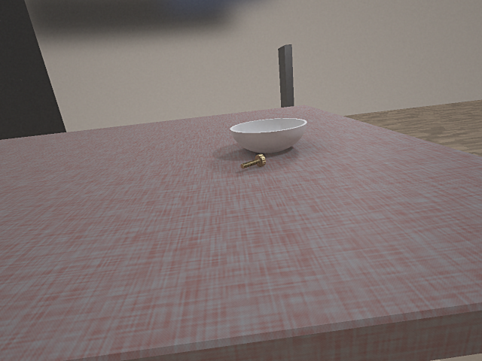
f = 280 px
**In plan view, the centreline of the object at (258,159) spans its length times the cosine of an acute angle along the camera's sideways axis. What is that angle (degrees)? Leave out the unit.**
36

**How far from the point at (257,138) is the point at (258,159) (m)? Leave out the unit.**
0.037

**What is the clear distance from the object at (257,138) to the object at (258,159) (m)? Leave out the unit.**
0.028

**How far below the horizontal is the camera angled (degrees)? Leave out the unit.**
20

